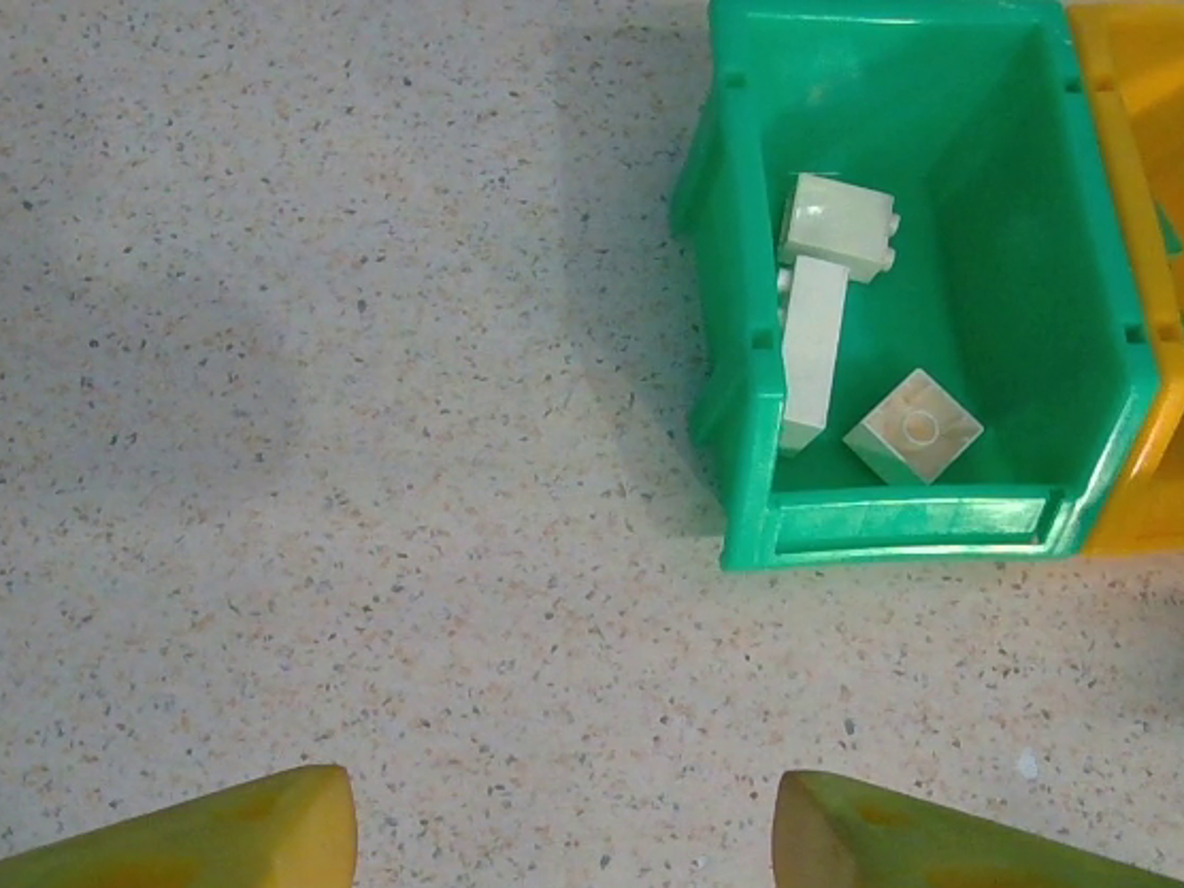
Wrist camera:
**The white lego near 918,426 wider than 5 centimeters?
A: No B: Yes**
A

**To drag the white lego near 918,426 across to the green bin near 946,105, does it go up or down in the image?
A: down B: up**
B

